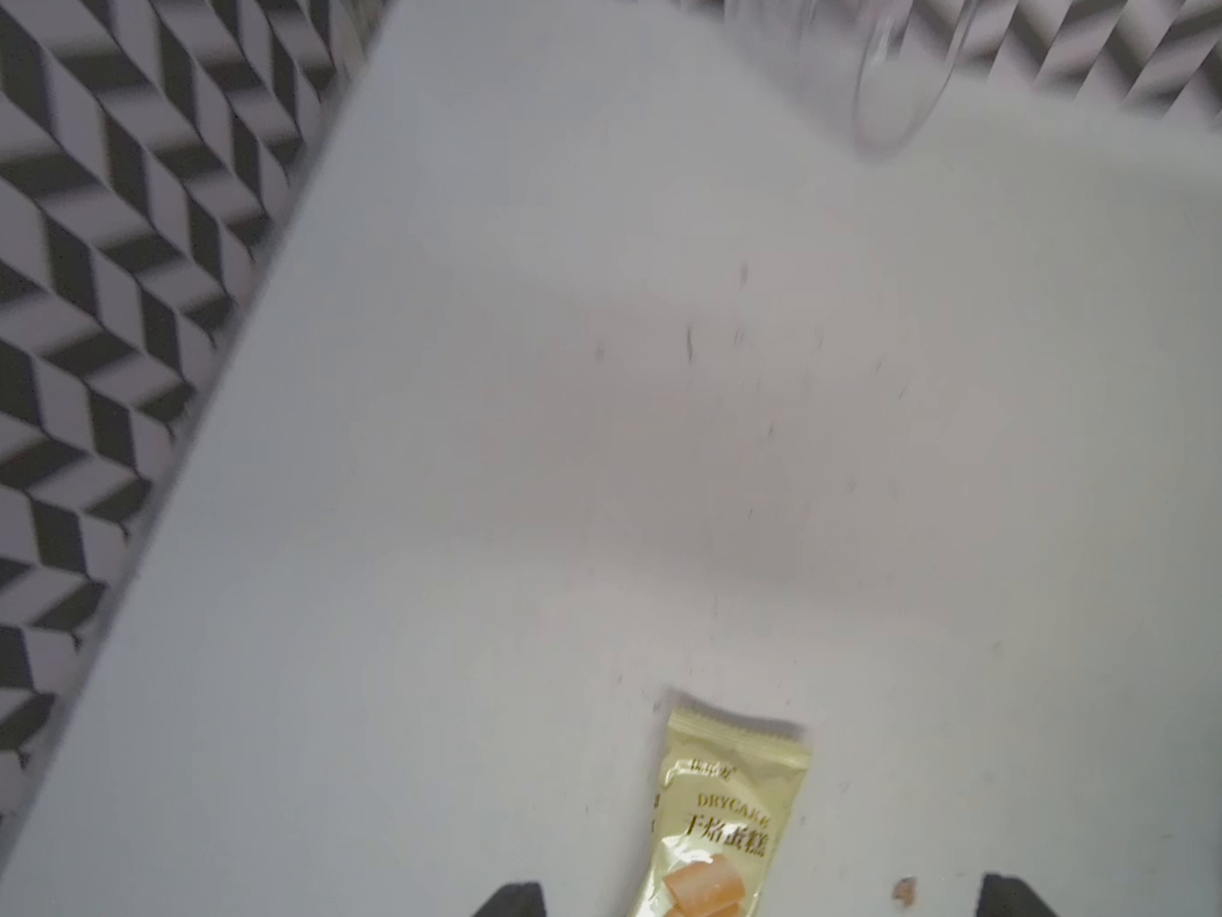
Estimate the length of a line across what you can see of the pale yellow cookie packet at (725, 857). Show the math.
True size ≈ 4.8 cm
Endpoints: (652, 838), (769, 869)
Size in pixels = √((769 − 652)² + (869 − 838)²) = 121 px
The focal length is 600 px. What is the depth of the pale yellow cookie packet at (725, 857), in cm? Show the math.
Distance from the camera = focal length × true size ÷ size in pixels = 600 × 4.8 ÷ 121 = 23.8 cm
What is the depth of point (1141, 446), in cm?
29.5
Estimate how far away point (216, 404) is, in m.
0.323
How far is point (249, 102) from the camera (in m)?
0.333
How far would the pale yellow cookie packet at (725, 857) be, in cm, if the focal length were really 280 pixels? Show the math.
Distance from the camera = focal length × true size ÷ size in pixels = 280 × 4.8 ÷ 121 = 11.1 cm
